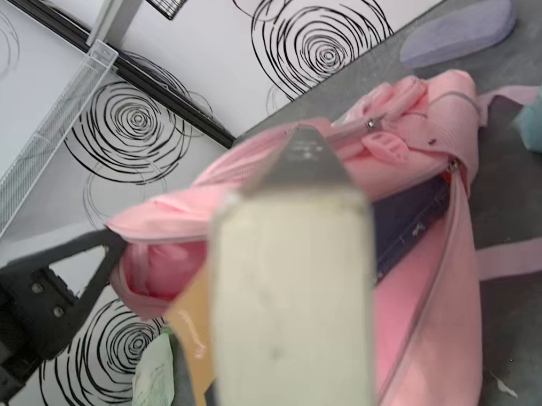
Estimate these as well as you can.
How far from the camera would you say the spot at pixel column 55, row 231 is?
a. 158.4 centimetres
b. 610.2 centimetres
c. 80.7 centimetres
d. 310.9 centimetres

c

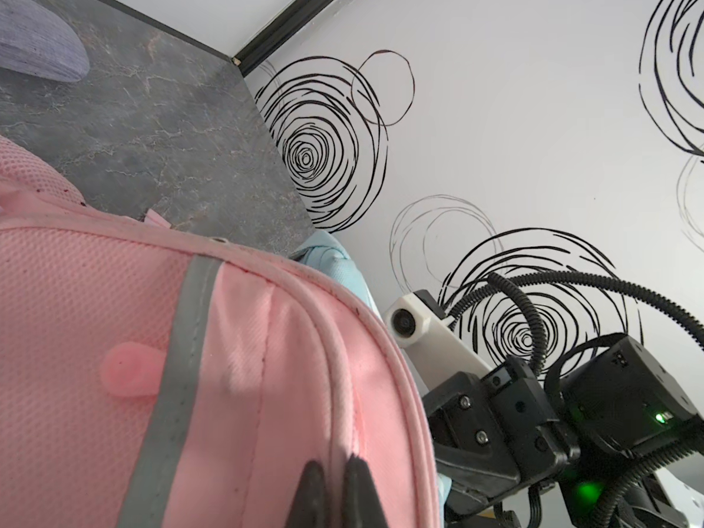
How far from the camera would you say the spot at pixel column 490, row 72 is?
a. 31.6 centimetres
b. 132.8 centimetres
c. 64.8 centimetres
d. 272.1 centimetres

c

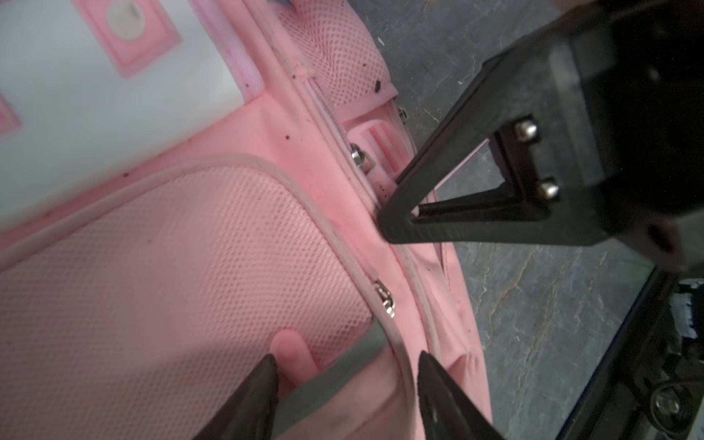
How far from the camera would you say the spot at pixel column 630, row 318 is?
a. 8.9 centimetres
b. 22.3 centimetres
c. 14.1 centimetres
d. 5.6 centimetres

b

